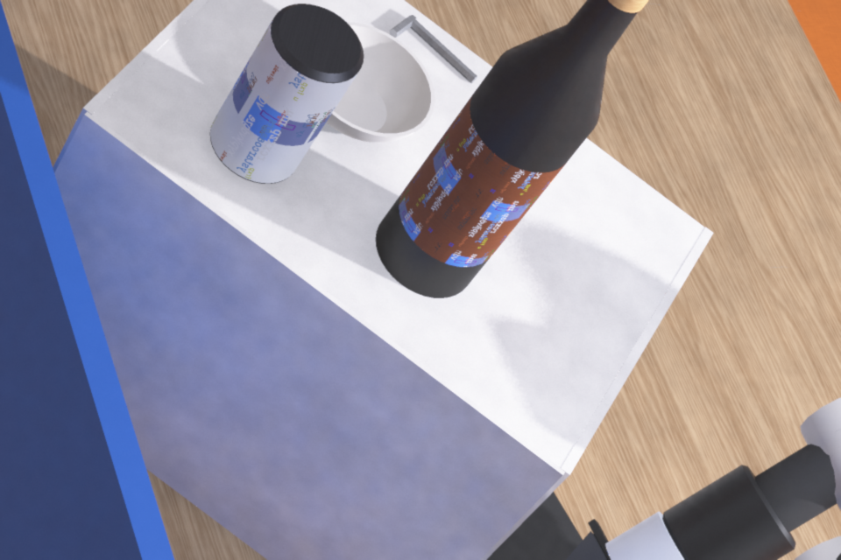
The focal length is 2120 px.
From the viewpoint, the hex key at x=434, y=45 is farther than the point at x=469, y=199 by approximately 0.22 metres.
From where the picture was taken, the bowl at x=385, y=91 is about 1.56 metres away.
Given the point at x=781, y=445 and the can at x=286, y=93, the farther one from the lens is the point at x=781, y=445.
